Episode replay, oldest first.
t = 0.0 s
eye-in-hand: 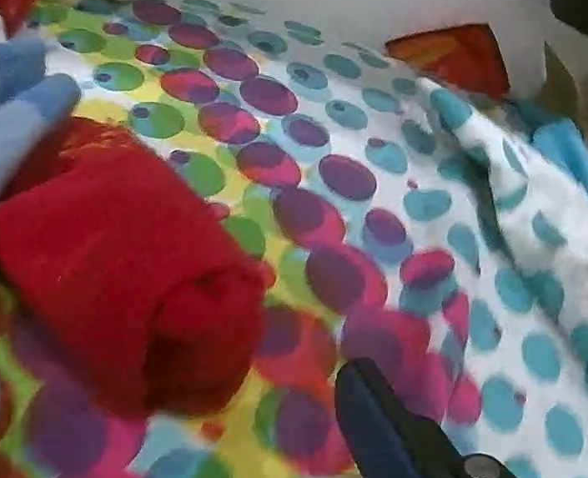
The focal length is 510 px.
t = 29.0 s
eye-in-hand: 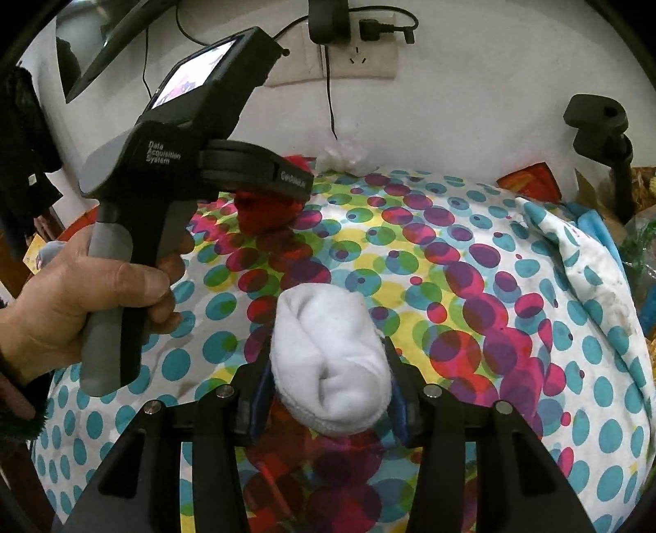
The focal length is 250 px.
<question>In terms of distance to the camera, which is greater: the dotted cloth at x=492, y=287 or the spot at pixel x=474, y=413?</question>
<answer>Probably the dotted cloth at x=492, y=287.</answer>
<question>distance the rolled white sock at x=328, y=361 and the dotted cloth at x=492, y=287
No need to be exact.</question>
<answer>Somewhere around 0.14 metres.</answer>
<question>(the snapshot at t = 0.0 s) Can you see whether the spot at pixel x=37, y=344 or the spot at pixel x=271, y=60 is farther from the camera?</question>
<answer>The spot at pixel x=271, y=60 is the farther one.</answer>
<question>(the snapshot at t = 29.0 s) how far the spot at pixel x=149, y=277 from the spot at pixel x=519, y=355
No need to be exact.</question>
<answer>Looks like 0.19 metres.</answer>
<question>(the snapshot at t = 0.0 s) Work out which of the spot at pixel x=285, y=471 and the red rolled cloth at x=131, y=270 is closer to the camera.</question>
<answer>Should be the red rolled cloth at x=131, y=270.</answer>
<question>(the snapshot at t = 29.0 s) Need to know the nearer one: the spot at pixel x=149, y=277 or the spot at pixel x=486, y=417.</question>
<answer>Looks like the spot at pixel x=486, y=417.</answer>
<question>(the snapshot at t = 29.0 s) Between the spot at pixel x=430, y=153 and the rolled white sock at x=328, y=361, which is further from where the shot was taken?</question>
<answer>Farther: the spot at pixel x=430, y=153</answer>
